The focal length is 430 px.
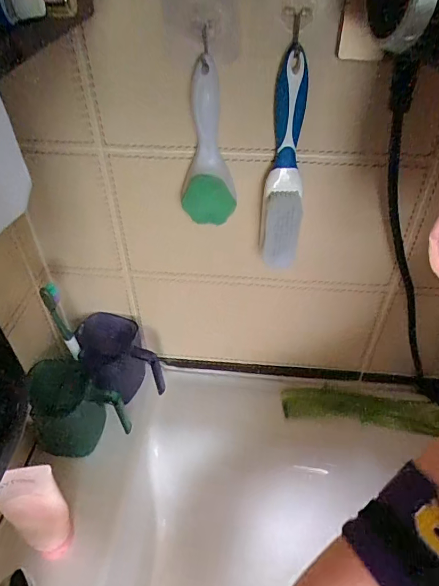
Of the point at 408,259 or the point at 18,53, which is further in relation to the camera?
the point at 408,259

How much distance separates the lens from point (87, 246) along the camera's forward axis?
0.489m

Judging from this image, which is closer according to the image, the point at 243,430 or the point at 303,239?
the point at 303,239

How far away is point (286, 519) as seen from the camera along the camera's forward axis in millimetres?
550

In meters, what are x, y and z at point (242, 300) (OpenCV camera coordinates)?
(0.028, 0.009, 0.509)

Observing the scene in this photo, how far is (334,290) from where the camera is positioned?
1.568 ft

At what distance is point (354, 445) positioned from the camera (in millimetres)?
558

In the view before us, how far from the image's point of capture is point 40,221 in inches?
18.63

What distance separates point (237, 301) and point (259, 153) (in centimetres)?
18.8

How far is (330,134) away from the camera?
1.481ft

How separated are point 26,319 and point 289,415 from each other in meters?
0.348

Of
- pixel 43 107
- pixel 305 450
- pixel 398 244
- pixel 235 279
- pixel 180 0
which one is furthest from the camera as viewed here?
pixel 305 450

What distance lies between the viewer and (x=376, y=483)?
1.801 ft

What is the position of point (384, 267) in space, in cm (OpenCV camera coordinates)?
(17.6, -2.7, 45.4)

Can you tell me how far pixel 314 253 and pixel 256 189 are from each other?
0.099 m

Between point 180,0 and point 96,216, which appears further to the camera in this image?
point 96,216

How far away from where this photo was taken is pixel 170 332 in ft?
1.860

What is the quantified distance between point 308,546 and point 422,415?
0.731 ft

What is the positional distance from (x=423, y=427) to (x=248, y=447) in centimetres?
22.8

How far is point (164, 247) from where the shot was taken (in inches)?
18.73

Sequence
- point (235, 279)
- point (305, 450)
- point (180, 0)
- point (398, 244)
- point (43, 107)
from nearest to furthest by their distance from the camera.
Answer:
point (180, 0) → point (43, 107) → point (398, 244) → point (235, 279) → point (305, 450)

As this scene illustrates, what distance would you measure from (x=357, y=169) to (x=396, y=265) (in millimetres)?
124

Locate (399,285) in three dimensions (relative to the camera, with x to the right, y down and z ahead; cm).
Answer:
(19.6, -0.8, 46.4)
